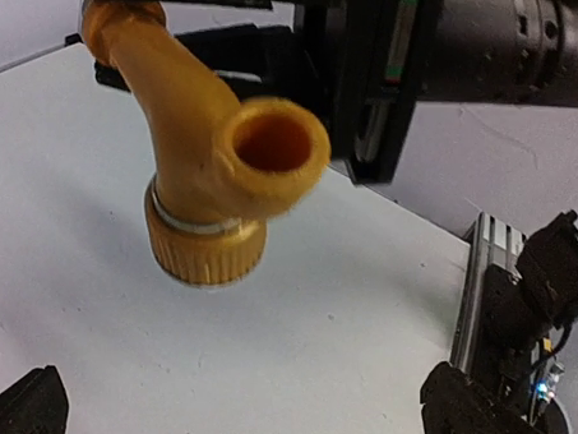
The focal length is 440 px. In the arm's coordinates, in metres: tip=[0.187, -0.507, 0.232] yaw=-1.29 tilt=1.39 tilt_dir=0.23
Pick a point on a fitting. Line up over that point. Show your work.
Fitting: pixel (236, 164)
Spot straight below the gripper: below the image
Gap right in the image ≈ -0.018 m
Gap up in the image ≈ 0.011 m
Image right, in the arm's axes = (cos(yaw), sin(yaw)) = (cos(-1.29), sin(-1.29)) = (0.277, -0.961)
Image up, in the arm's axes = (-sin(yaw), cos(yaw)) = (0.961, 0.277)
Move = gap right × image right + gap up × image up = -0.018 × (0.277, -0.961) + 0.011 × (0.961, 0.277) = (0.006, 0.020) m
Goal = tip + move = (0.187, -0.507) + (0.006, 0.020) = (0.193, -0.487) m
Length of the move = √(0.006² + 0.020²) = 0.021 m
Already lined up (within 0.02 m)? 0.021 ≥ 0.02, so no
